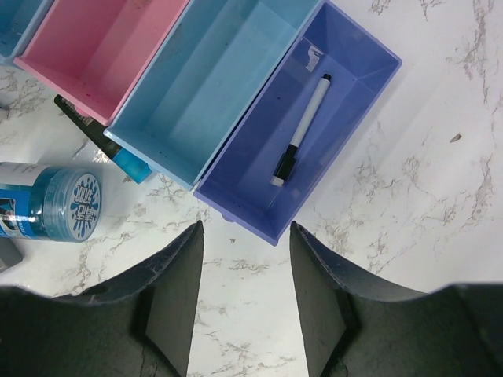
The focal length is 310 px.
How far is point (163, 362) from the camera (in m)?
0.08
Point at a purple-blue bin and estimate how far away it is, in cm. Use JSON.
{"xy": [332, 46], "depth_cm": 26.3}
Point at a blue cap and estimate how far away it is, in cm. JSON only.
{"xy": [134, 166], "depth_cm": 28.1}
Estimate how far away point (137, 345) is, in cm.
6.2
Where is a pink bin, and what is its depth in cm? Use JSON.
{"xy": [91, 49], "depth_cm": 26.7}
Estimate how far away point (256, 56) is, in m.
0.28
